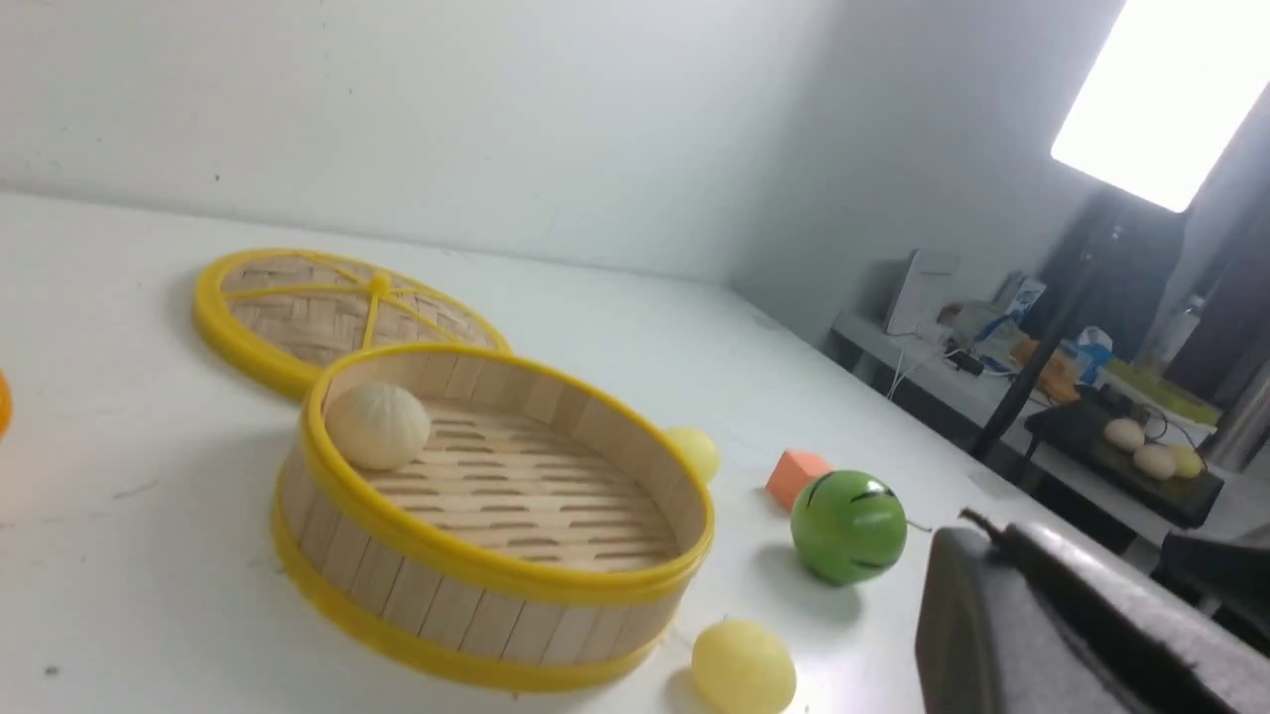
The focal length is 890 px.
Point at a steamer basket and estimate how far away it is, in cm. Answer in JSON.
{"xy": [500, 558], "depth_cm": 37.9}
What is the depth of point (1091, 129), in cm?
106.0
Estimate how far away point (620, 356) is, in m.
0.854
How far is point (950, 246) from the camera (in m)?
1.577
